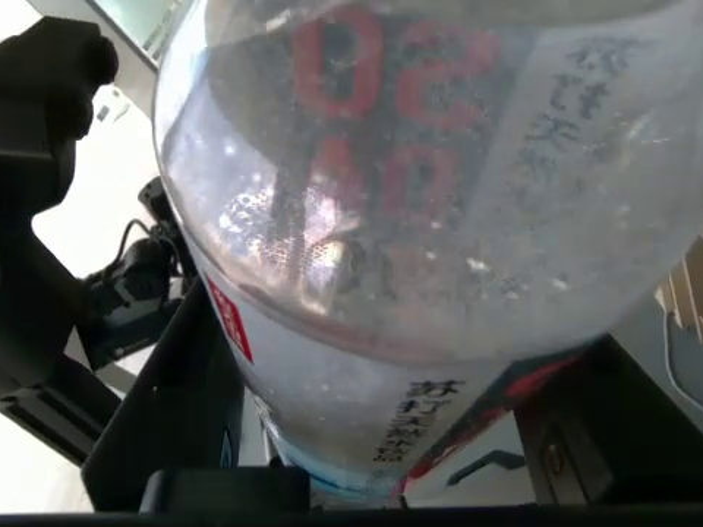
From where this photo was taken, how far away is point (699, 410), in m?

1.068 m

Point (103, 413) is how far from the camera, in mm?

279 mm

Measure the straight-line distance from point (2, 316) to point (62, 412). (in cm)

8.4 cm

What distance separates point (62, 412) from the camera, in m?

0.266 m

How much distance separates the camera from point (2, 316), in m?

0.210 m

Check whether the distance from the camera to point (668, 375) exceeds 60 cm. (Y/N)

Y

